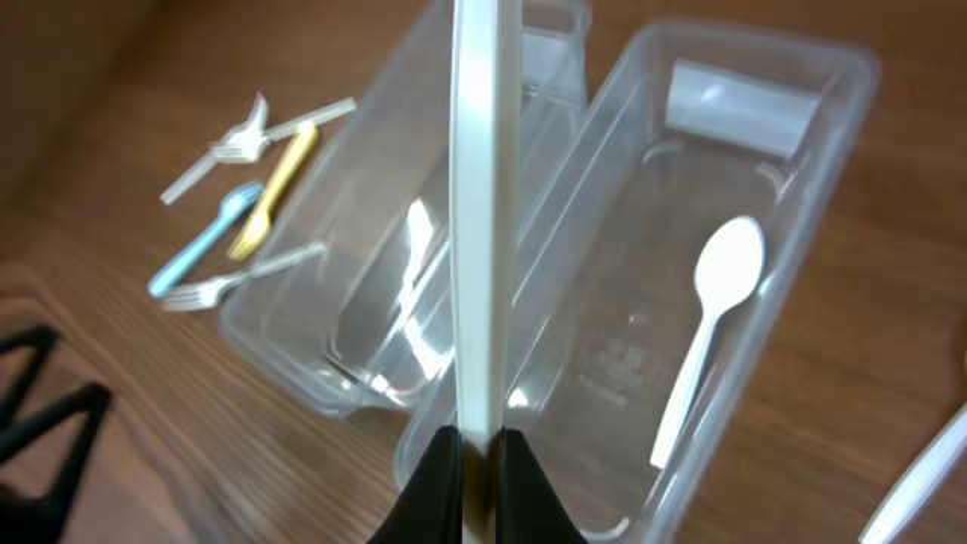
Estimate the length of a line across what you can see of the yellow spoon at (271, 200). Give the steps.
True size: about 15.5 cm
Opposite edges: (238, 259), (313, 126)
Size in pixels = sqrt((313 - 238)^2 + (259 - 126)^2) = 153 px
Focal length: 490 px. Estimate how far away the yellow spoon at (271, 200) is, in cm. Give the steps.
Distance from the camera = focal length * true size / size in pixels = 490 * 15.5 / 153 = 49.6 cm
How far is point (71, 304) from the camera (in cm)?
53.5
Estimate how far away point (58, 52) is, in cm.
66.2
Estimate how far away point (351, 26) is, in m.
0.564
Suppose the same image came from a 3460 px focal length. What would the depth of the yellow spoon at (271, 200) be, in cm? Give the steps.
Distance from the camera = focal length * true size / size in pixels = 3460 * 15.5 / 153 = 350.5 cm
